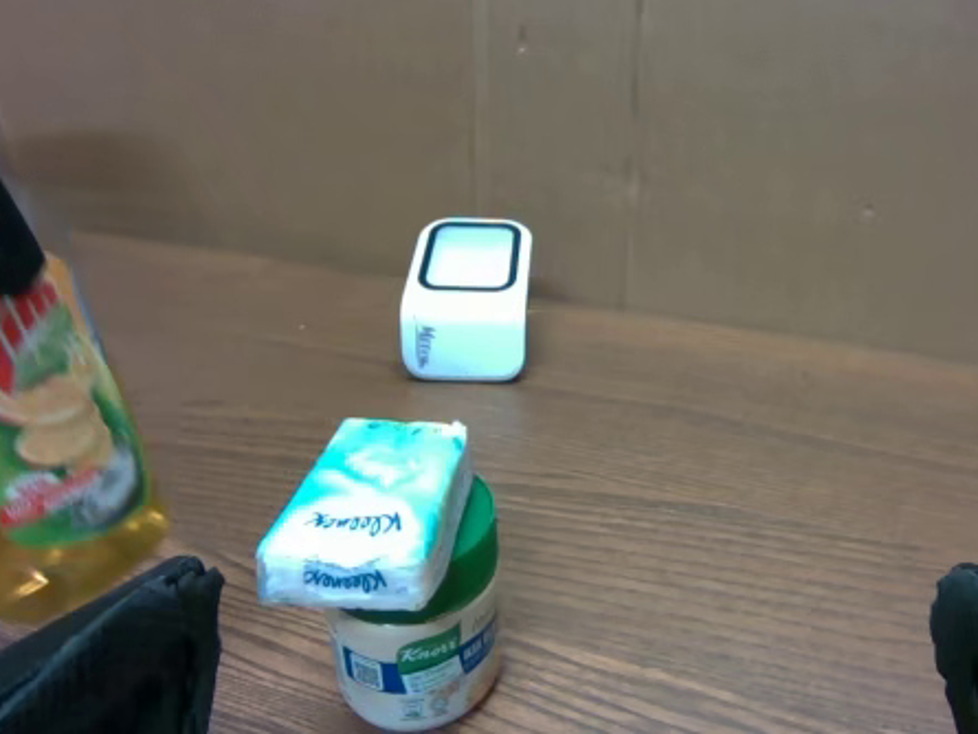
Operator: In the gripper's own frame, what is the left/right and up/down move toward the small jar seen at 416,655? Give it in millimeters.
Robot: 63 mm left, 135 mm down
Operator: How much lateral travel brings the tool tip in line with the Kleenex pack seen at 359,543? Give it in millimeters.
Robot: 70 mm left
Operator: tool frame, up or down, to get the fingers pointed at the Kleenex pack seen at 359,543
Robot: down
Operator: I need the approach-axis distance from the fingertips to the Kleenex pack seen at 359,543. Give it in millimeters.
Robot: ~94 mm
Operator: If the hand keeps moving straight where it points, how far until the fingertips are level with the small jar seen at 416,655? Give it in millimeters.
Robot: ~108 mm
